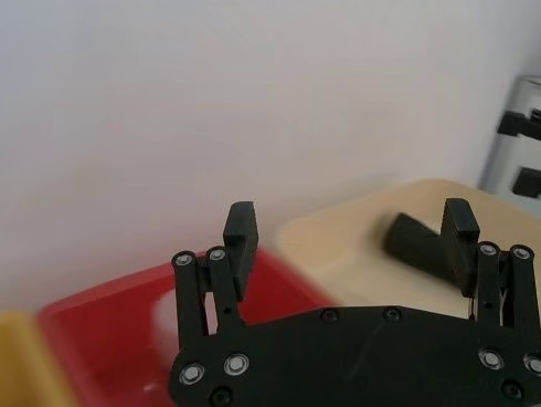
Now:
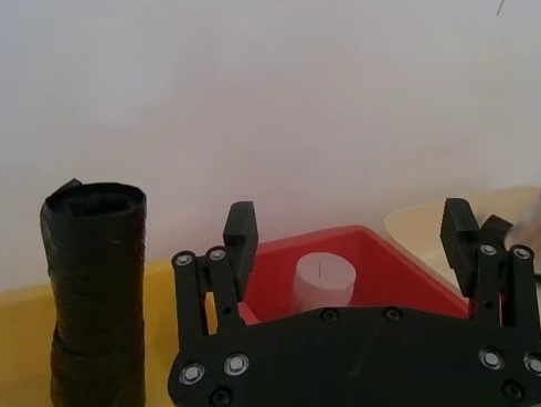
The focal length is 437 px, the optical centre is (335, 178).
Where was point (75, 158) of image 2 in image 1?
out of view
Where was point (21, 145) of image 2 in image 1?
out of view
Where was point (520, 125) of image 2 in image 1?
[424, 116]
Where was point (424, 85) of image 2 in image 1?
[315, 77]
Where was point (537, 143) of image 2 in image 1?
[442, 134]
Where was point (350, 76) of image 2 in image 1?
[222, 70]
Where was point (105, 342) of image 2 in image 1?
out of view
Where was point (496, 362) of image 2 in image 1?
on the gripper
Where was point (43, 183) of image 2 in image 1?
out of view
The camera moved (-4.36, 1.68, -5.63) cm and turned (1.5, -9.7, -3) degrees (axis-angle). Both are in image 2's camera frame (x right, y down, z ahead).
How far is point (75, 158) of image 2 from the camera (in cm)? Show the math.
In image 1: out of view, so can't triangulate
Depth by eye ≈ 31.2 cm
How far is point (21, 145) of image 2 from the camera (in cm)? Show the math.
In image 1: out of view, so can't triangulate
Depth by eye ≈ 28.8 cm
